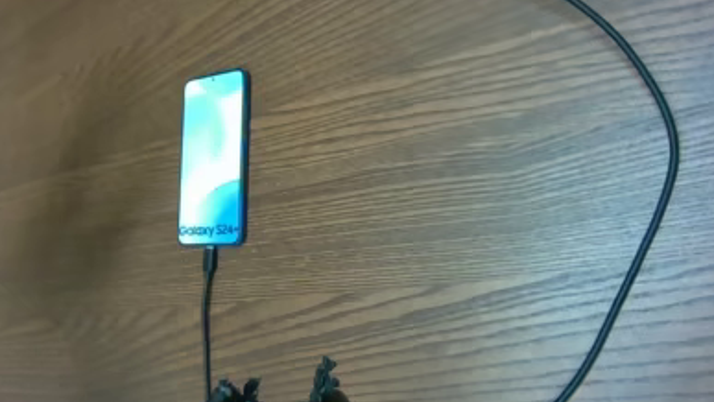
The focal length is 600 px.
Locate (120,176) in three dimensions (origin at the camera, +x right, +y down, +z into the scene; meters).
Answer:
(-0.245, -0.026, 0.598)

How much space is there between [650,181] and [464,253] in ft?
0.400

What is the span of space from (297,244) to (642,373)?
25.5 centimetres

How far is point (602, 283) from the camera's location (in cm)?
38.5

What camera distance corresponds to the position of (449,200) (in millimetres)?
435

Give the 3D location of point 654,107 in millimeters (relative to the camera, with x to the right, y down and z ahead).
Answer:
(179, -57, 383)

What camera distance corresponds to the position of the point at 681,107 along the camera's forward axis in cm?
37.7

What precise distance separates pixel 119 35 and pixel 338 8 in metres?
0.275

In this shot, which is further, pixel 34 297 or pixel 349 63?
pixel 34 297

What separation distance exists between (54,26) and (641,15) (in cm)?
62.4

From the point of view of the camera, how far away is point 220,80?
537 millimetres

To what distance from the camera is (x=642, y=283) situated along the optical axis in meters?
0.376

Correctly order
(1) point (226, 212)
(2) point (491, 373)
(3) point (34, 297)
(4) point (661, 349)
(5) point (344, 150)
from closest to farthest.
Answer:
(4) point (661, 349) → (2) point (491, 373) → (5) point (344, 150) → (1) point (226, 212) → (3) point (34, 297)

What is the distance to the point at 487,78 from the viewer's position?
43.3 cm

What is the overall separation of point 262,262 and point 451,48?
22.8 centimetres

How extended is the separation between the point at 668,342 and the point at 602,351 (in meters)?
0.036

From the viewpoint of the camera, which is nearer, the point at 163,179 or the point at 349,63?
the point at 349,63

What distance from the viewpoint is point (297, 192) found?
49.5 centimetres

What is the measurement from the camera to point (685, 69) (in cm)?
37.8

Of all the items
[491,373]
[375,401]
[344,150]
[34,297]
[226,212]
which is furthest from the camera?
[34,297]

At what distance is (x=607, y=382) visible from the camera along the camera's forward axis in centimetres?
37.7

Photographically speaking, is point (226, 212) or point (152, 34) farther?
point (152, 34)

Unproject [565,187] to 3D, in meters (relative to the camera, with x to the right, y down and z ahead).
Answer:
(0.132, -0.009, 0.401)
